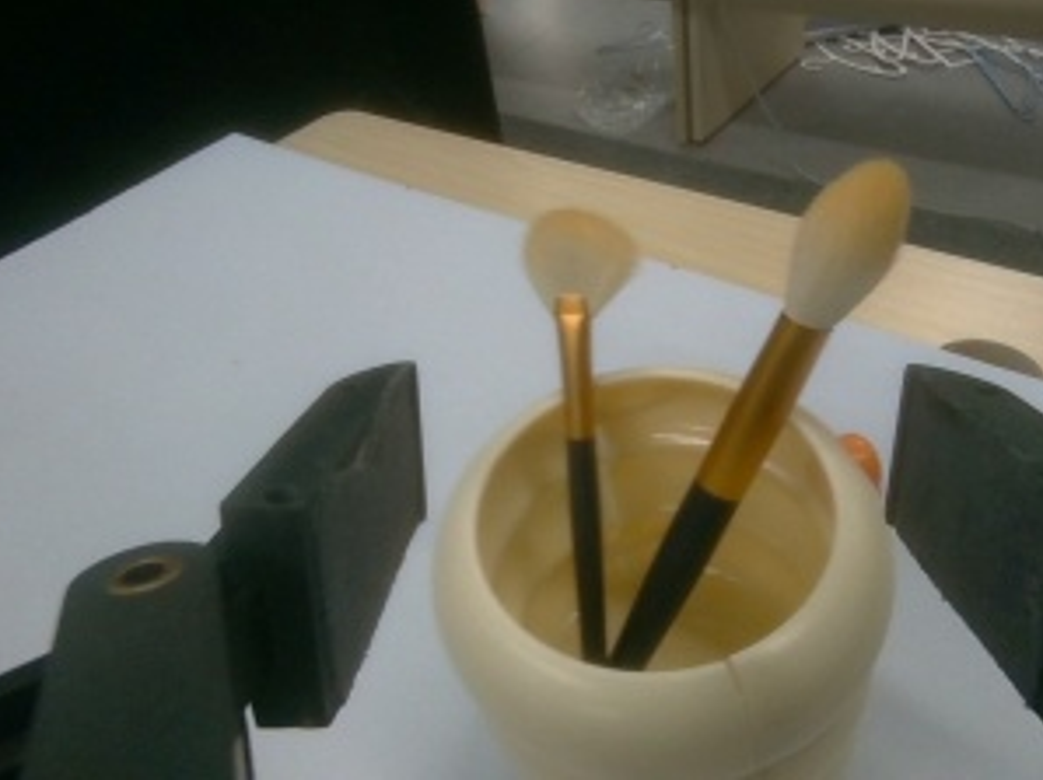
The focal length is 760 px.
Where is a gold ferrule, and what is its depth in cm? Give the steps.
Position in the image: (764, 400)
Edges: (717, 495), (801, 326)
Size in the image = sqrt((801 - 717)^2 + (495 - 326)^2) = 189 px
True size: about 4.4 cm
Depth = focal length * true size / size in the image = 760 * 4.4 / 189 = 17.7 cm
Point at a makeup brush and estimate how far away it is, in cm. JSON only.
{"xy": [852, 229], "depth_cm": 15.3}
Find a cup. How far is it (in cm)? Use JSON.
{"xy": [740, 708], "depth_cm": 14.0}
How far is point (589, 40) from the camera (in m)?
2.345
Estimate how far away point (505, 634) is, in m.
0.152
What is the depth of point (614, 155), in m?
1.816
